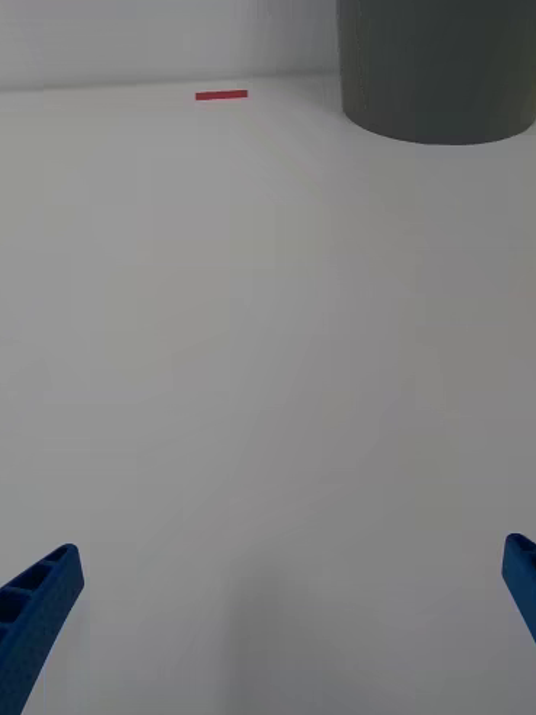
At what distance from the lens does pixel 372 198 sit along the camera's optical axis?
0.363m

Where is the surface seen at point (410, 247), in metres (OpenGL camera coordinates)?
(0.079, 0.061, -0.318)

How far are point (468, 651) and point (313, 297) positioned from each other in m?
0.178

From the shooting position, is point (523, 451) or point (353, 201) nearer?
point (523, 451)

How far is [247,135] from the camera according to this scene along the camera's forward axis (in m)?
0.443

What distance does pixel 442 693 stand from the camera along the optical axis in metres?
0.150

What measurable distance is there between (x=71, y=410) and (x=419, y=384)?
14.5 cm

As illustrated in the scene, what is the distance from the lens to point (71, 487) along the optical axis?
0.210 metres

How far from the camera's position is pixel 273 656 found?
0.161 metres

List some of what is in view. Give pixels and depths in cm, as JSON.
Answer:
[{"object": "gray bin", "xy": [452, 28], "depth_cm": 36.7}]

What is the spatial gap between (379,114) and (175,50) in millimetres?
210

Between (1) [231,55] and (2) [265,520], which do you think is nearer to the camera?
(2) [265,520]

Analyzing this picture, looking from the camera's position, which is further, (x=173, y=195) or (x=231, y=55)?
(x=231, y=55)

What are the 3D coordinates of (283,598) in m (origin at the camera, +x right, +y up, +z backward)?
(0.005, -0.075, -0.174)

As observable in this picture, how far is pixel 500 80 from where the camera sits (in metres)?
0.389

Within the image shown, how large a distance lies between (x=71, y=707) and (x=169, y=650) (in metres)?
0.029

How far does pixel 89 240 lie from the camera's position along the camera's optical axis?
33.9 centimetres

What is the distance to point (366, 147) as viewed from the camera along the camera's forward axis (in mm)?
419
